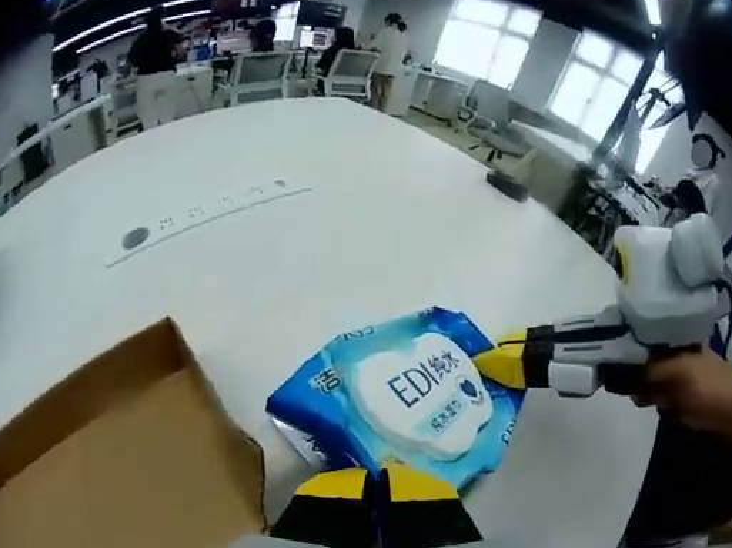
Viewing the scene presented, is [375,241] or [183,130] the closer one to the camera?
[375,241]

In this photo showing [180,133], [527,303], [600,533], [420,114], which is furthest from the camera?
[420,114]

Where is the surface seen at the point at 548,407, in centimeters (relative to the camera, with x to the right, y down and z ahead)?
(17.2, 11.8, 22.3)

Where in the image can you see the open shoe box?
(109,484)

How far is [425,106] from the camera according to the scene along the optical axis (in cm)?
388.8

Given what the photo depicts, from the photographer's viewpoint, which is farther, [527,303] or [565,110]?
[565,110]

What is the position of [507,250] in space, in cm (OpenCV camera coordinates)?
(19.8, -3.9, 39.3)

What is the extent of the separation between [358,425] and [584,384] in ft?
0.45

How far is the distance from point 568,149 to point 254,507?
7.686ft

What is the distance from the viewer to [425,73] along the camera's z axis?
336.5 centimetres

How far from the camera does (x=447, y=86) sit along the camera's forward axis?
3.55 m

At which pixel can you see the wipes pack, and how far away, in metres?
(411, 398), 0.141 metres

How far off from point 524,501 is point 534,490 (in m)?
0.01

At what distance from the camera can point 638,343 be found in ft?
0.40

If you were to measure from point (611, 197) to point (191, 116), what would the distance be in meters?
1.09

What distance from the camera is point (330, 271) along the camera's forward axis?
11.70 inches

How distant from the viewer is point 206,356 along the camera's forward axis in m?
0.21

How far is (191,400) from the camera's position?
0.559 ft

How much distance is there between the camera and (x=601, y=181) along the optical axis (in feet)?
1.77
